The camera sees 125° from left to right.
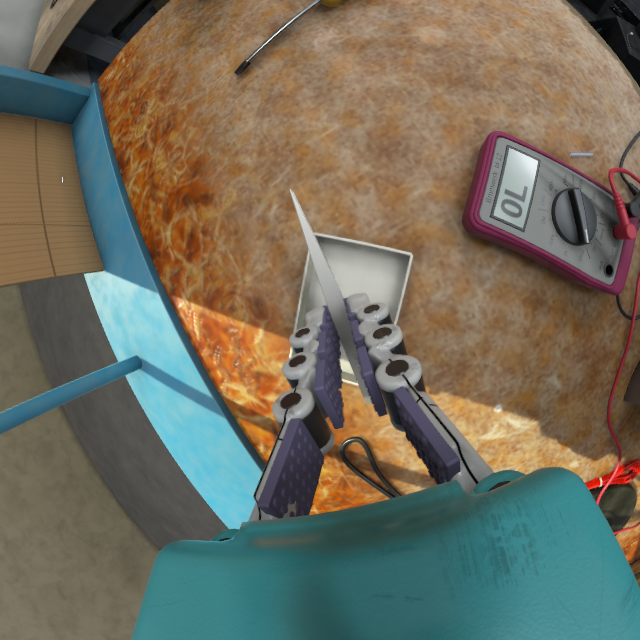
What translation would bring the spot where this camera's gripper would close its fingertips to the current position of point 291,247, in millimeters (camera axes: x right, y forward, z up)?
(-34, 74, 63)

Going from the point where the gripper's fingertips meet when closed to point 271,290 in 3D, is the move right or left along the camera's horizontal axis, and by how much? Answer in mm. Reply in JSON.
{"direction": "left", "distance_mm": 52}

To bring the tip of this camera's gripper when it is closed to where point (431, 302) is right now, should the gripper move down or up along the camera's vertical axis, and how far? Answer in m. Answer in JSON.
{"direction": "up", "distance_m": 0.019}

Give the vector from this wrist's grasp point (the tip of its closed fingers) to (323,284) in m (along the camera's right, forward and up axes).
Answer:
(-0.010, 0.008, 0.026)

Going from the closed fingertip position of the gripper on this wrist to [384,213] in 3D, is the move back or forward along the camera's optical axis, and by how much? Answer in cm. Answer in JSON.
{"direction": "forward", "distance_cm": 4.8}

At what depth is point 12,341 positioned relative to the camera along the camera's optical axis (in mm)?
1780

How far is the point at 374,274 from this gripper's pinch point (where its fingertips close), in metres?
0.075

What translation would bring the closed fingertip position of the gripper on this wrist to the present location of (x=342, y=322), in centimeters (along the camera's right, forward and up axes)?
(0.0, 1.4, 0.5)

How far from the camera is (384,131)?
0.182m

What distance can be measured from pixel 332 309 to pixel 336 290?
0.036ft

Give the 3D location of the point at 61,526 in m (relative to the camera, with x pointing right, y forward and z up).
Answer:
(-2.362, 1.432, -1.887)

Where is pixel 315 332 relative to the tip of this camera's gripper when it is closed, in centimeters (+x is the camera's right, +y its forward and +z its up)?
(-1.4, -1.4, 0.1)

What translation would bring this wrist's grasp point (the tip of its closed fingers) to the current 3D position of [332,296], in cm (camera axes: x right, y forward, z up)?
(-0.5, 1.0, 2.0)

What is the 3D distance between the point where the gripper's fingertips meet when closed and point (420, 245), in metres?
0.095

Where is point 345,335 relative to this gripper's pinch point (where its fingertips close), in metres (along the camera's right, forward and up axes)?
(0.002, 0.017, -0.002)

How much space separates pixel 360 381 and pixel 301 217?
0.101 m

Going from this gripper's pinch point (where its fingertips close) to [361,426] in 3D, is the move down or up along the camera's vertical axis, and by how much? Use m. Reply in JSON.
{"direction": "down", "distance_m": 0.084}

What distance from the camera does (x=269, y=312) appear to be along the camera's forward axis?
0.240 m

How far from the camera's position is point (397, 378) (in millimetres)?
85
